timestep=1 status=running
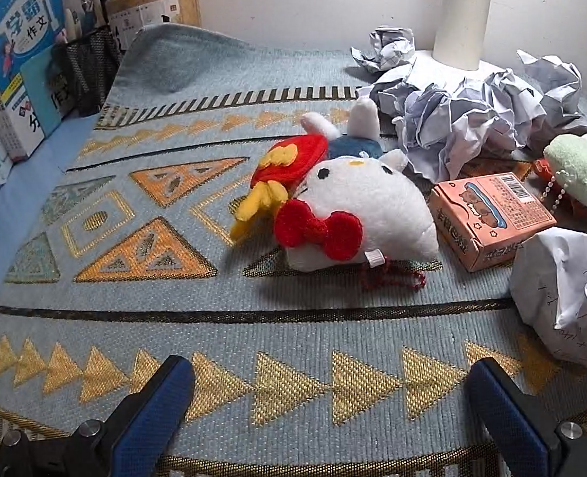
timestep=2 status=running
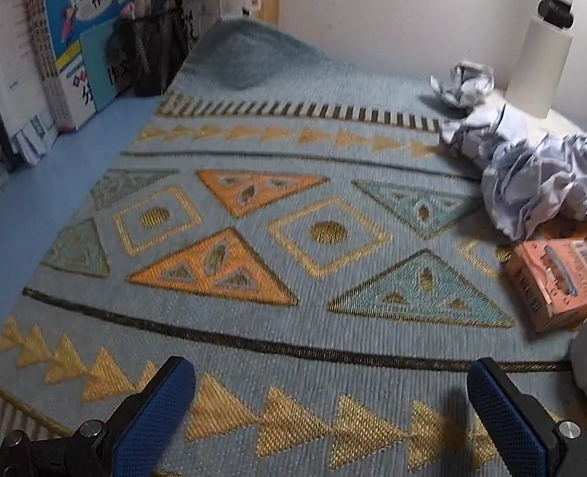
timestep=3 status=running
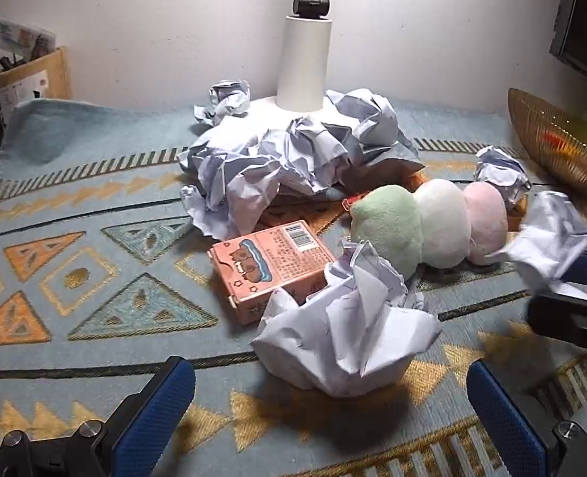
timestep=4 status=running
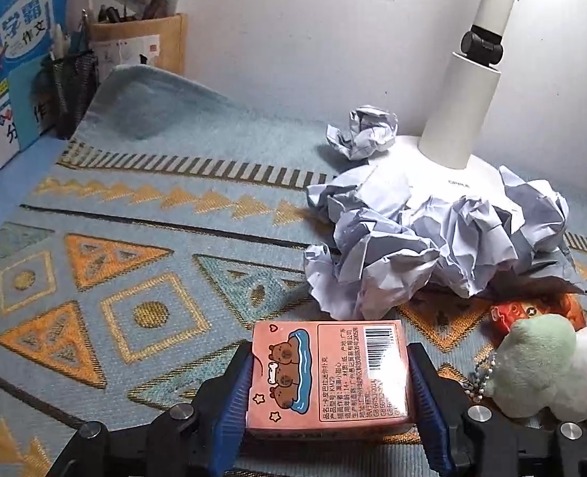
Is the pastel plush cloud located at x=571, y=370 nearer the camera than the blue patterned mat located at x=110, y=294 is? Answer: Yes.
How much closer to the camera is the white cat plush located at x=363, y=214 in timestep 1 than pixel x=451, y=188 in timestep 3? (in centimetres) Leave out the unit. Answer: 5.4
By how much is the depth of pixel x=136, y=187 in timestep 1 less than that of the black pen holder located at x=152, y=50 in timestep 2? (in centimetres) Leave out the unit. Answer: 9.1
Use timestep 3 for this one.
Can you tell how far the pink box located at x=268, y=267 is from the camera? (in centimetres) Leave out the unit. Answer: 15.6
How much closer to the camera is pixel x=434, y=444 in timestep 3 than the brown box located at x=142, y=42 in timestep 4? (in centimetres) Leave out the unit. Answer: 11.4
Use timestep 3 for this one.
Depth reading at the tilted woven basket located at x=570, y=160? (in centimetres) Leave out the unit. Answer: 25.0
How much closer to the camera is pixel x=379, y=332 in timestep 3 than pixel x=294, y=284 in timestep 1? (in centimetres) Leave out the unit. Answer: 3.8
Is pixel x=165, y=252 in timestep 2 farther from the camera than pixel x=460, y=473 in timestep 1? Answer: Yes.
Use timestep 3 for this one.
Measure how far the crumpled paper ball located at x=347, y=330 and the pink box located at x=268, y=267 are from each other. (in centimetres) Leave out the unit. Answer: 6.7
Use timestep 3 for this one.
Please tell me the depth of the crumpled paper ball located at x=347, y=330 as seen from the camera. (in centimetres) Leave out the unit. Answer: 9.7
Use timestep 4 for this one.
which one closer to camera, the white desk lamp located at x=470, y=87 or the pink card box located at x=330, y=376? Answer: pink card box
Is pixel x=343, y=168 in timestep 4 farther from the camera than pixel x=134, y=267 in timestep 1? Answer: Yes.
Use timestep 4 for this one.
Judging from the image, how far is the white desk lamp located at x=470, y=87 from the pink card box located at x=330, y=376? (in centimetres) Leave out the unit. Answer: 23.7
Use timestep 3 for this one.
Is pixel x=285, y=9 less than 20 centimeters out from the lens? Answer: No.
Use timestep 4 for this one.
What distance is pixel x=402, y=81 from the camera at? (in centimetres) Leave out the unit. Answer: 29.0
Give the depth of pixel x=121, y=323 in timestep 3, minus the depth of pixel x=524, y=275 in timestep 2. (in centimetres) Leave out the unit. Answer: 2.6
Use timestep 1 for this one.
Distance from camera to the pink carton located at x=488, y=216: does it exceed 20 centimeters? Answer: No.
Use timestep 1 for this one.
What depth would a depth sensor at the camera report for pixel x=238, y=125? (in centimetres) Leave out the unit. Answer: 22.8
